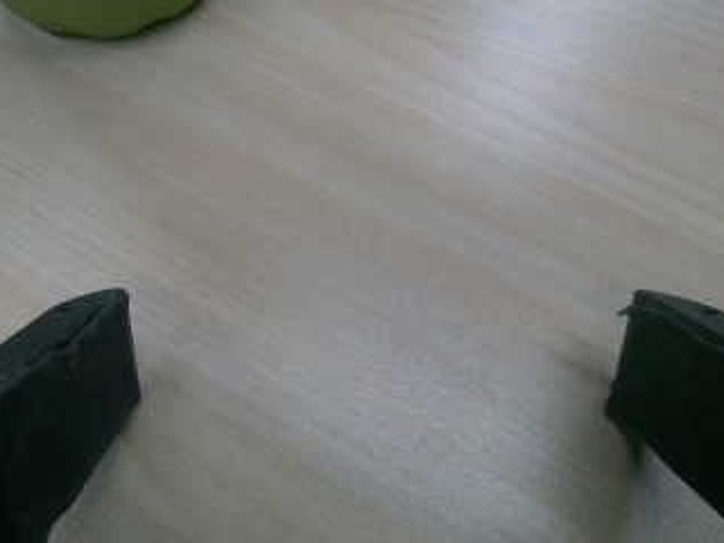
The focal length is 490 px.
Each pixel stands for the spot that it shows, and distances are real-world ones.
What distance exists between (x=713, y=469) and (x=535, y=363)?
0.124ft

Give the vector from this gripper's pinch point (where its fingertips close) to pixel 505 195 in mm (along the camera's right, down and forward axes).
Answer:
(34, -25, 11)

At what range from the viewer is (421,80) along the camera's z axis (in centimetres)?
13.9

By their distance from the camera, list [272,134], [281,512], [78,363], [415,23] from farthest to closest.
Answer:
1. [415,23]
2. [272,134]
3. [281,512]
4. [78,363]

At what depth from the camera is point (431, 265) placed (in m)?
0.114

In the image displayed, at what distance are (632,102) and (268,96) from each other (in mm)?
100

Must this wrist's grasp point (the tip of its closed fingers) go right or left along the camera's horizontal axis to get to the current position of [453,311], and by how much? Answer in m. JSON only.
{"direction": "right", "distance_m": 0.019}

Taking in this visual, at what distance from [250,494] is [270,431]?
0.039 ft

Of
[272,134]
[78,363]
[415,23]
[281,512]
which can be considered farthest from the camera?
[415,23]

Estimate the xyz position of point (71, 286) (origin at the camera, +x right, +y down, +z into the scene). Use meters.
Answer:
(-0.065, 0.003, 0.105)

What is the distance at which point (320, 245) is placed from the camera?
4.49 inches

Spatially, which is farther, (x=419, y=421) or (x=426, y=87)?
(x=426, y=87)

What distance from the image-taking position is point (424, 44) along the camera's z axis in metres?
0.146

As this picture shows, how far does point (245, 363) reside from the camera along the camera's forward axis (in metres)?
0.101

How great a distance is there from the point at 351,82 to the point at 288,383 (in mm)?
85

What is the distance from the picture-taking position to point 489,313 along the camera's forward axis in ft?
0.359

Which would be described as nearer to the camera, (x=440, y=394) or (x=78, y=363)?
(x=78, y=363)

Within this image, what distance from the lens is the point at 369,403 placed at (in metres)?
0.099

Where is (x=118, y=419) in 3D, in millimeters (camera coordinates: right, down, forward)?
(-40, 24, 78)

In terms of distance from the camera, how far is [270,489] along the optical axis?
0.297ft

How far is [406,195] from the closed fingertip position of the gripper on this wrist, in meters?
0.028

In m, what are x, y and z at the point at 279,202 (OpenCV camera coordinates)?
(-0.020, -0.017, 0.118)

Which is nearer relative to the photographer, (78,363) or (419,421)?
(78,363)

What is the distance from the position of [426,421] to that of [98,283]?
0.077m

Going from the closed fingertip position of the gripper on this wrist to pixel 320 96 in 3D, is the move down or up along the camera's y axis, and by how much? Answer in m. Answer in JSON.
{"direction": "up", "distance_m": 0.055}

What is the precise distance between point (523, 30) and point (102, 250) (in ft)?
0.440

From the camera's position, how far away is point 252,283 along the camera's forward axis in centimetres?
10.9
